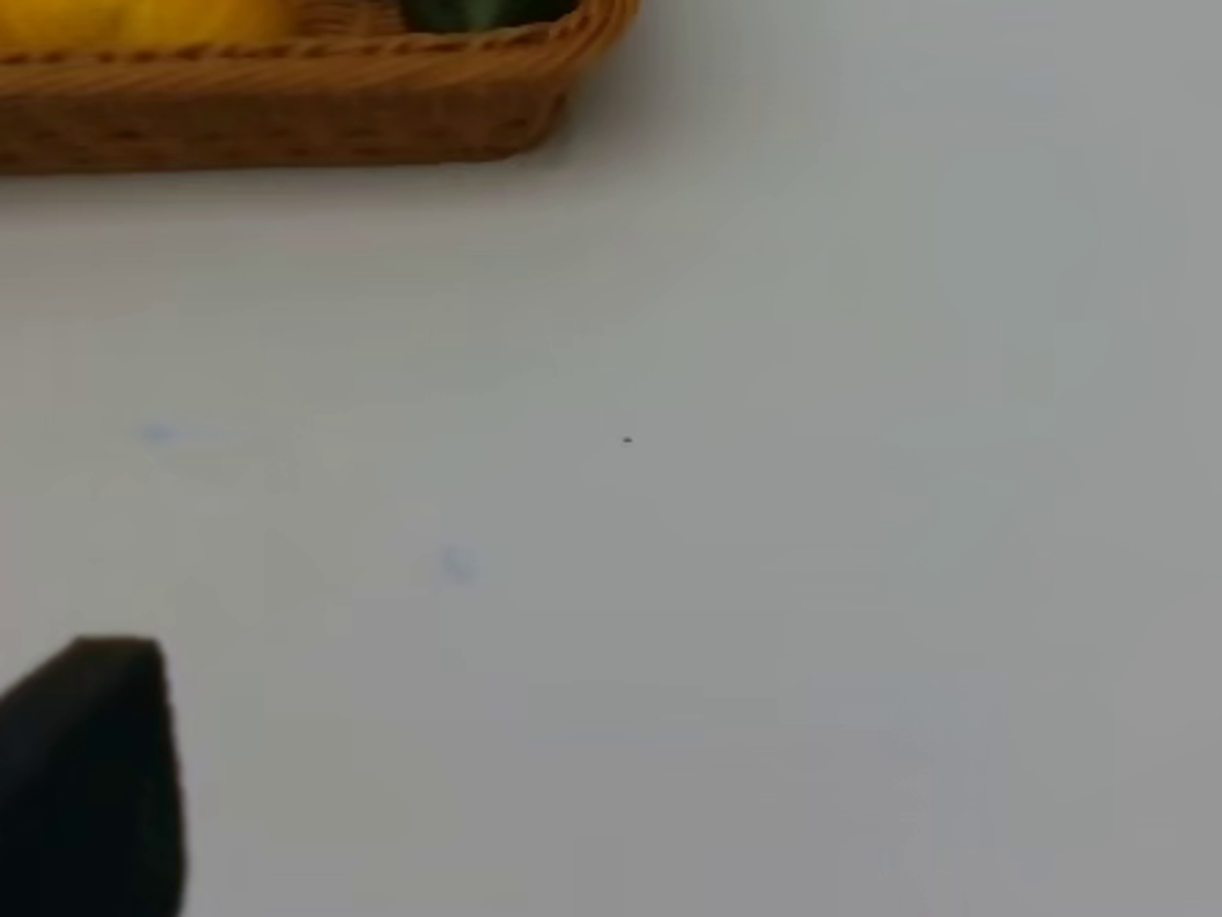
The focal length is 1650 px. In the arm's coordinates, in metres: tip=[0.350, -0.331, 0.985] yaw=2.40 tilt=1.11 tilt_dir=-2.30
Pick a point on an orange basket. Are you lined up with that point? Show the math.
Orange basket: at (234, 100)
Going straight down, the gripper lands: below the picture
Error right in the picture ≈ -0.145 m
Error up in the picture ≈ 0.299 m
Picture right, in the arm's axes = (cos(yaw), sin(yaw)) = (cos(2.40), sin(2.40)) = (-0.737, 0.675)
Picture up, in the arm's axes = (-sin(yaw), cos(yaw)) = (-0.675, -0.737)
Move = error right × picture right + error up × picture up = -0.145 × (-0.737, 0.675) + 0.299 × (-0.675, -0.737) = (-0.095, -0.318) m
Goal = tip + move = (0.350, -0.331) + (-0.095, -0.318) = (0.255, -0.649) m
Length of the move = √((-0.095)² + (-0.318)²) = 0.332 m
Lined up (within 0.02 m)? 0.332 ≥ 0.02, so no
